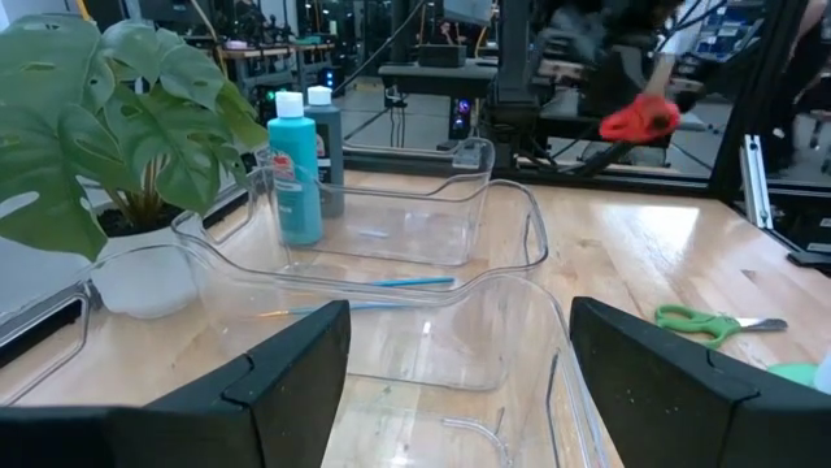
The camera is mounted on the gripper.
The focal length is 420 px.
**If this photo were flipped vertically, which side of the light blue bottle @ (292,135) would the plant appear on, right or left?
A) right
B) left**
B

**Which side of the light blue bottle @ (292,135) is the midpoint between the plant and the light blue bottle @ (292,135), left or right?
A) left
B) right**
A

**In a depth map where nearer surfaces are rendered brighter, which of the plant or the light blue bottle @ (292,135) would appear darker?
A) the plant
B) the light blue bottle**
B

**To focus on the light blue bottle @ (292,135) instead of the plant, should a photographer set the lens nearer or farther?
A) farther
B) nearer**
A

